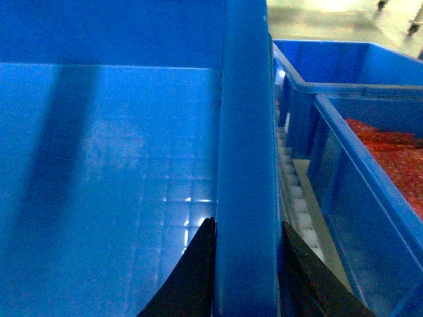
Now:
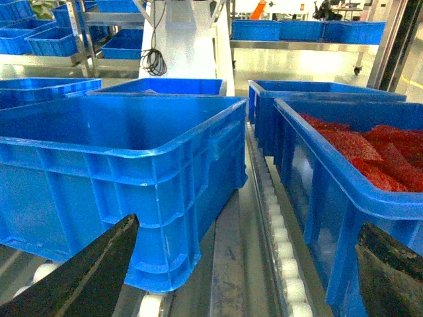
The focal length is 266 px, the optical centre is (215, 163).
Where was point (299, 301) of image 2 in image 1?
out of view
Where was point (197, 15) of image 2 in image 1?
out of view
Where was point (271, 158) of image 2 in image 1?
[304, 162]
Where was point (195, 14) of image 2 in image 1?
out of view
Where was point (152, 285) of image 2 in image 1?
out of view
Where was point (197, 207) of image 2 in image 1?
out of view
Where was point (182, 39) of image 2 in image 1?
out of view
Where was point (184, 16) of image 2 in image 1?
out of view
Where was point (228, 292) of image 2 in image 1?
out of view
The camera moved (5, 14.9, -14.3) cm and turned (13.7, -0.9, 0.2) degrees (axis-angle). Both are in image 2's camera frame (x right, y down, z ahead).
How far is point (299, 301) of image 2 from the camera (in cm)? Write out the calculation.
Match in image 1: out of view, so can't triangulate
Depth ≈ 29.2 cm
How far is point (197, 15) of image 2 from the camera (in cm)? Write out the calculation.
Match in image 1: out of view, so can't triangulate
Depth ≈ 124.4 cm
